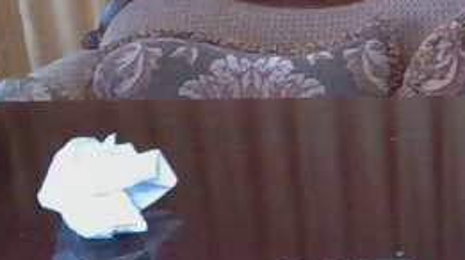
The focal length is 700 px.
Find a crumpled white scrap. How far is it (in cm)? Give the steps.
Position in the image: (106, 186)
Opposite edges: (57, 153), (144, 209)
Size in pixels = sqrt((144 - 57)^2 + (209 - 153)^2) = 103 px
Real size ≈ 5.5 cm
Depth = focal length * real size / size in pixels = 700 * 5.5 / 103 = 37.4 cm
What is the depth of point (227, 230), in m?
0.35
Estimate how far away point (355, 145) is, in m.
0.44
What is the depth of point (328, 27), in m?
1.62
